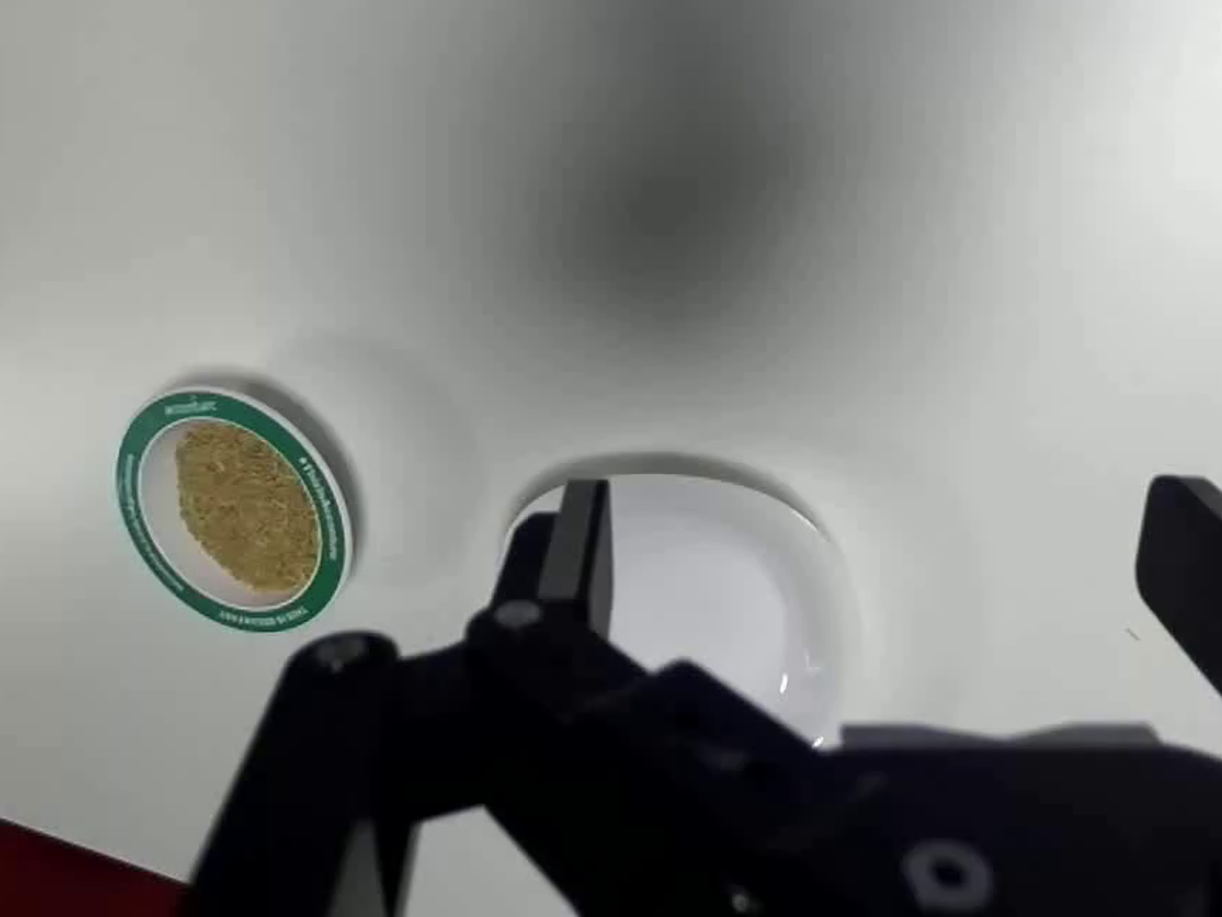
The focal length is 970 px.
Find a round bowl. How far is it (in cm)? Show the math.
Location: (162, 507)
Edges: (138, 414), (327, 603)
Span in pixels = √((327 - 138)² + (603 - 414)²) = 267 px
Physical span ≈ 16.1 cm
Distance = focal length · physical span / span in pixels = 970 · 16.1 / 267 = 58.5 cm
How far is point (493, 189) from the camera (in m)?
0.531
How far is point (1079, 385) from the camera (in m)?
0.485
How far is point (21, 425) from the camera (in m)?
0.671
